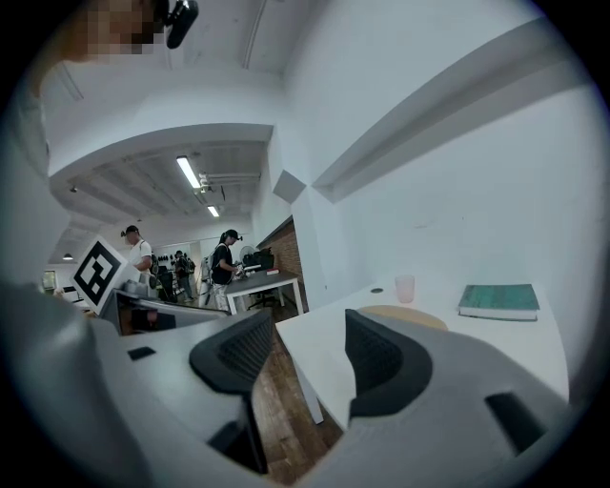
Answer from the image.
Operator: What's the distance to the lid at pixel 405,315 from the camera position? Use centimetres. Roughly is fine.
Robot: Maybe 27 centimetres.
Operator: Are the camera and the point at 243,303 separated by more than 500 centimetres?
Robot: No
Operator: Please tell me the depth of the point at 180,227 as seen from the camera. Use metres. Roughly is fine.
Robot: Somewhere near 4.07 metres.
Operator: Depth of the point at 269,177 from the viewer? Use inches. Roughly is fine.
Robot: The camera is 92 inches from the point at 269,177.
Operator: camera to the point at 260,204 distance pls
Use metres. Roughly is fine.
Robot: 3.41 metres, roughly.
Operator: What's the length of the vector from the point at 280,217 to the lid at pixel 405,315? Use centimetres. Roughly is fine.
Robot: Around 187 centimetres.
